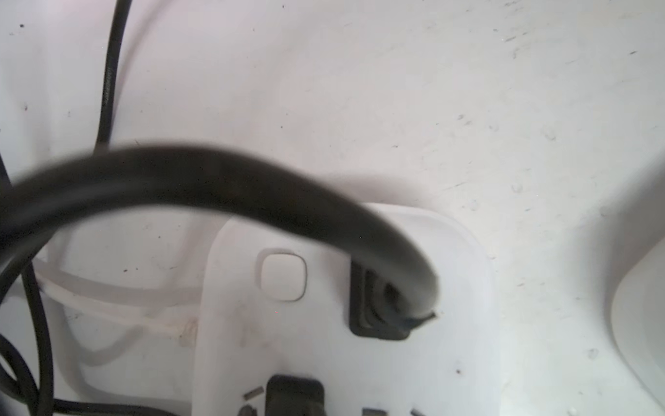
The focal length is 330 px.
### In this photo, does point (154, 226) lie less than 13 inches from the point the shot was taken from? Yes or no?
yes

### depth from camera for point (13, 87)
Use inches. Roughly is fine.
6 inches

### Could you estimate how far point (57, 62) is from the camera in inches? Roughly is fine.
6 inches

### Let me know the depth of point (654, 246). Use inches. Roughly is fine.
5 inches

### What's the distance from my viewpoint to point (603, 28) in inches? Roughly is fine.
6 inches

